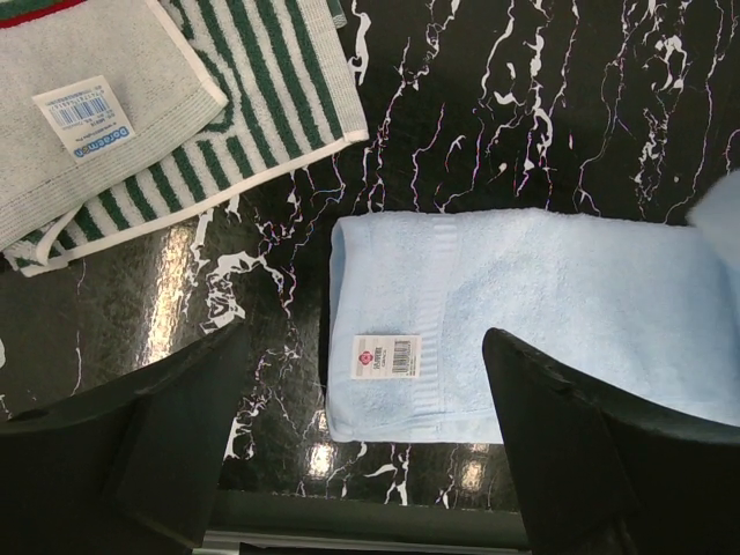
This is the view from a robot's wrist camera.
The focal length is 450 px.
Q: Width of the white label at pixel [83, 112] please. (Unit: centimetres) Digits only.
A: 3.4
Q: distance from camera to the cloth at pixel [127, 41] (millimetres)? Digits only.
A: 245
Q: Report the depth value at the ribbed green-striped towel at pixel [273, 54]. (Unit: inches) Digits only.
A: 10.8
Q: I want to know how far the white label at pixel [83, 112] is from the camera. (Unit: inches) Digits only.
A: 9.1
